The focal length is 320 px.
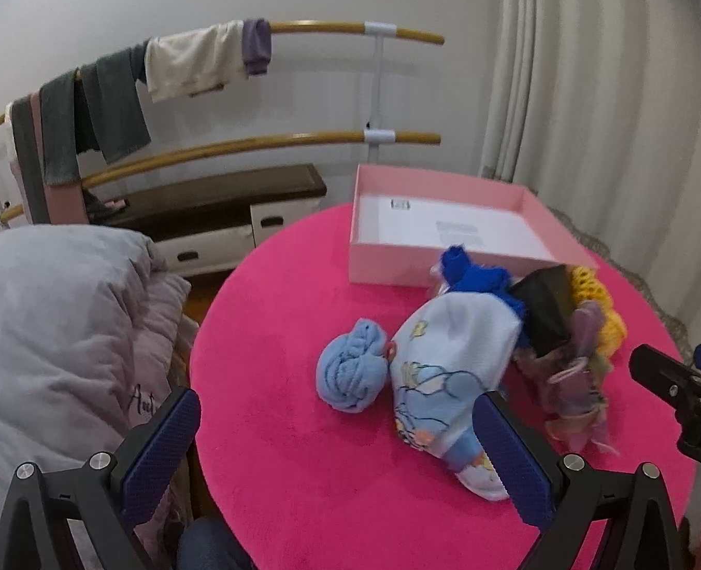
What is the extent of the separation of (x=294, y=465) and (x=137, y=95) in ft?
5.399

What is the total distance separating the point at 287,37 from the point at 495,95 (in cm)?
117.3

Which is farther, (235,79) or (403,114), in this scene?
(403,114)

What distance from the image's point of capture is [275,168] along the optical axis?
5.844 ft

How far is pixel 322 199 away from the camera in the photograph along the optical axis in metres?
1.659

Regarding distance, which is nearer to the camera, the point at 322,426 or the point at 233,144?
the point at 322,426

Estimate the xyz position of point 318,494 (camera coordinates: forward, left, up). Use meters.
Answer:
(0.216, 0.022, -0.161)

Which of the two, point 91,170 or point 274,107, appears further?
point 274,107

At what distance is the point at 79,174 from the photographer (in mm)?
1133

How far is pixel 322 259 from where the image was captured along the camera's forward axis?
461mm

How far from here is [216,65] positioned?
3.423 feet

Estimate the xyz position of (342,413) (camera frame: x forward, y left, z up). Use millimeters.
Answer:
(276, 6, -114)

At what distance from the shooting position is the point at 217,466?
22.2 cm

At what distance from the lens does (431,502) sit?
213 millimetres

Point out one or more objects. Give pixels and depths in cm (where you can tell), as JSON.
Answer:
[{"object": "royal-blue knit", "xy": [478, 277]}, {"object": "pink round table", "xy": [335, 508], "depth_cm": 20.8}, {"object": "grey duvet", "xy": [25, 331]}, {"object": "pale-blue printed garment", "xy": [444, 367], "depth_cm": 23.0}, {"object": "purple-green scarf", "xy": [576, 388]}, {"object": "black pouch", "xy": [545, 308], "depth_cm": 24.9}]

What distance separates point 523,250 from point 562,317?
12.63 inches

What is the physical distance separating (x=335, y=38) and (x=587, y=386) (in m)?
1.867

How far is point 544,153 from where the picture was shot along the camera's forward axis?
1.386 meters
